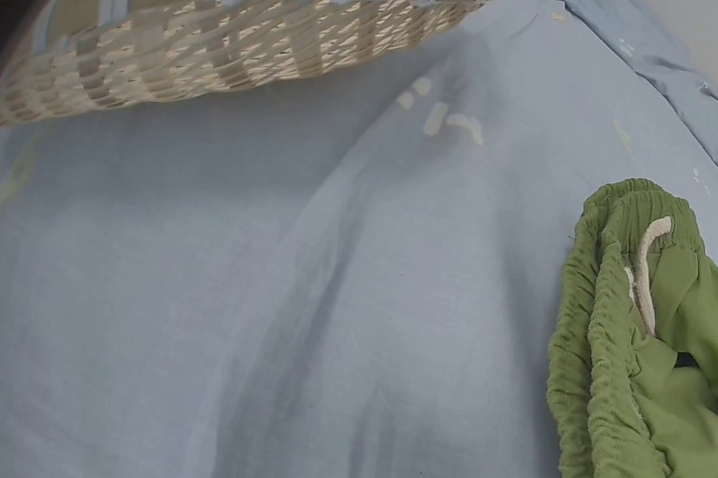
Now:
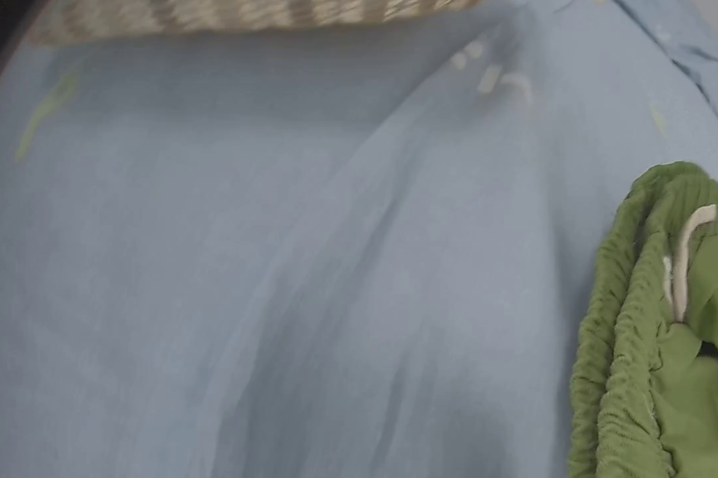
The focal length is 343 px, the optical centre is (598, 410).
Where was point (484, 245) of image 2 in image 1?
[437, 297]
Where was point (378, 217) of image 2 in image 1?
[325, 283]
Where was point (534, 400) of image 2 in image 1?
[499, 452]
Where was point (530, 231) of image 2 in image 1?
[485, 275]
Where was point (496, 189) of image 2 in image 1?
[447, 235]
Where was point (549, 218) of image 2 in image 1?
[506, 259]
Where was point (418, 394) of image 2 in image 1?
[378, 462]
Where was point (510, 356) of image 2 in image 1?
[471, 410]
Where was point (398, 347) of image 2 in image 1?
[355, 417]
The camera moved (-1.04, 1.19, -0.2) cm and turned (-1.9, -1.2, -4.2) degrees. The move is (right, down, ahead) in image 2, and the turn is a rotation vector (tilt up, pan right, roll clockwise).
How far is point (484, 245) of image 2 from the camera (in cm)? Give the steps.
In image 1: (437, 297)
Lens distortion: too large to triangulate
Depth by eye ≈ 11.3 cm
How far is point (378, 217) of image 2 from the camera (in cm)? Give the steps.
In image 1: (325, 283)
Lens distortion: too large to triangulate
Depth by eye ≈ 8.5 cm
